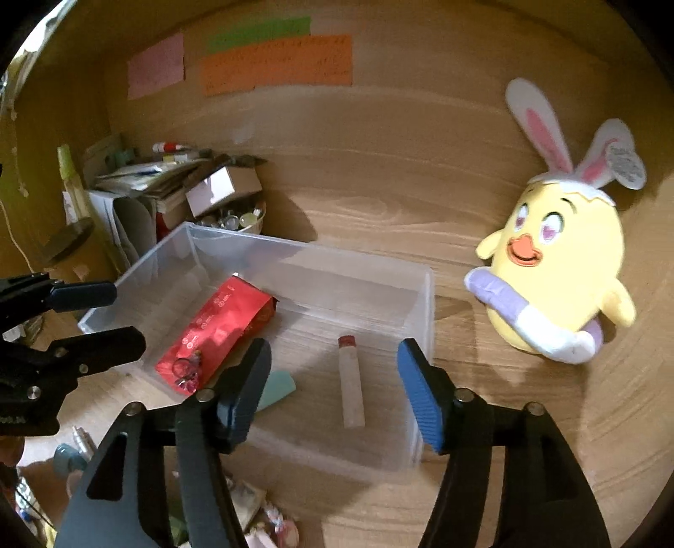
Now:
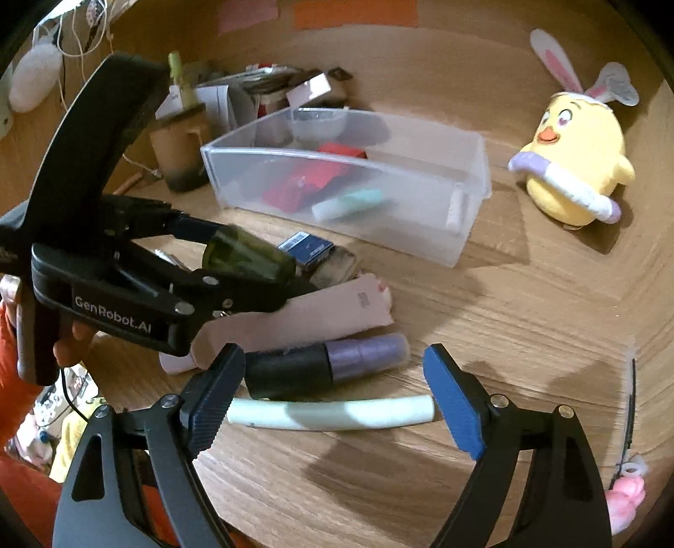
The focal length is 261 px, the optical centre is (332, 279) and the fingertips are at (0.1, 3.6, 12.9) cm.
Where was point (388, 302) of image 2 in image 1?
[293, 544]
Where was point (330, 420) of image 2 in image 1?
out of view
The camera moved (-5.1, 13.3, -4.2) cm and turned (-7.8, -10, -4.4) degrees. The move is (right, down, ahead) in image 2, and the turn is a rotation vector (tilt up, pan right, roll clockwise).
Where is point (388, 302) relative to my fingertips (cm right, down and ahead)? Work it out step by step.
In image 1: (293, 544)
Lens distortion: too large to triangulate
Depth by eye: about 15.9 cm
Right of the camera = (x - centre x) * depth / focal length = (388 - 332) * 15.9 / 261 = 3.4 cm
Down from the camera = (y - centre y) * depth / focal length = (302 - 279) * 15.9 / 261 = 1.4 cm
From the fingertips = (right, down, depth) - fingertips = (3.4, 1.4, 15.9) - (0.1, 3.6, 12.9) = (3.3, -2.2, 3.0) cm
Would closing now pinch that exact spot? no
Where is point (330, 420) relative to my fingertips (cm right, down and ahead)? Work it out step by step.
In image 1: out of view, so can't triangulate
Depth by eye: about 11.5 cm
Right of the camera: about -0.1 cm
Down from the camera: about 6.9 cm
From the fingertips = (right, down, depth) - fingertips = (-0.1, 6.9, 11.5) - (0.1, 3.6, 12.9) = (-0.2, 3.3, -1.4) cm
Would closing now pinch that exact spot? no
